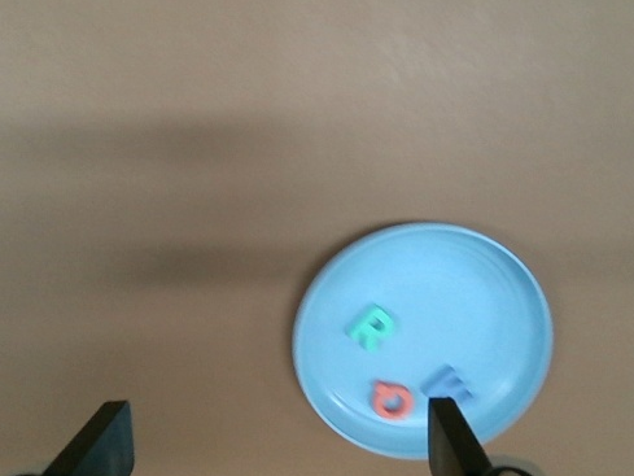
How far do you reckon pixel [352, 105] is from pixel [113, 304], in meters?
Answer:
The real-world distance between pixel [352, 105] and pixel [113, 304] is approximately 0.243 metres.
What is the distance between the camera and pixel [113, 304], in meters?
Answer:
From the lens, pixel [113, 304] is about 0.401 metres away.
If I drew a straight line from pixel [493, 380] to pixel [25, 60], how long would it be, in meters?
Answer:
The vector from pixel [493, 380] to pixel [25, 60] has a length of 0.431 metres.
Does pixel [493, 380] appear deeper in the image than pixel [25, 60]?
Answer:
Yep.
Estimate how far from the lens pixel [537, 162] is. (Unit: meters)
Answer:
The z-distance from the camera to pixel [537, 162] is 0.369 metres.
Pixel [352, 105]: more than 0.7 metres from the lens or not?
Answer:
Nope.
